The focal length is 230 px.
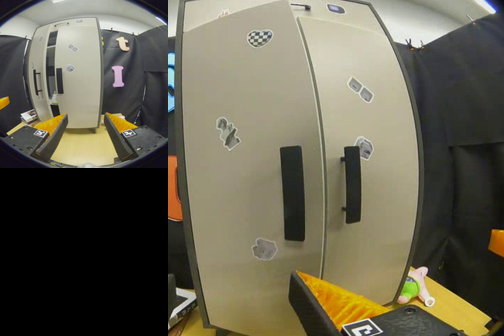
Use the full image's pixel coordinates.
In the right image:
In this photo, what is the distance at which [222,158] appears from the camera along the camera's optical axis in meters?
0.329

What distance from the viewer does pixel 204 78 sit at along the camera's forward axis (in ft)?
1.041

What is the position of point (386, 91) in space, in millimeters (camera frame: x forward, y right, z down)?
(402, 108, -157)

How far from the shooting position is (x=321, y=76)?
1.028 feet

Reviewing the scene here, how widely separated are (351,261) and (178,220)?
0.715 metres

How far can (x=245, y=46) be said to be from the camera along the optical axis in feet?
1.008

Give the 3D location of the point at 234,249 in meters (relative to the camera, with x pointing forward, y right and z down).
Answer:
(0.341, -0.167, 0.165)

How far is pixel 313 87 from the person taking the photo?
0.993 ft

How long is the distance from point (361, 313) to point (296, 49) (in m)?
0.355

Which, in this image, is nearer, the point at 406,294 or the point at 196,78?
the point at 196,78

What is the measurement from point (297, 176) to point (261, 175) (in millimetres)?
58

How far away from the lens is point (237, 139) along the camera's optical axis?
0.323m

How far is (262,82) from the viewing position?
1.017 ft

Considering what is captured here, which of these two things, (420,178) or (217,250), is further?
(420,178)

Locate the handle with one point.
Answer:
(292, 193)

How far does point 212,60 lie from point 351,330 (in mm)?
435

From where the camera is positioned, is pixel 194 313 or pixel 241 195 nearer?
pixel 241 195

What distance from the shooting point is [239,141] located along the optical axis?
32.3cm
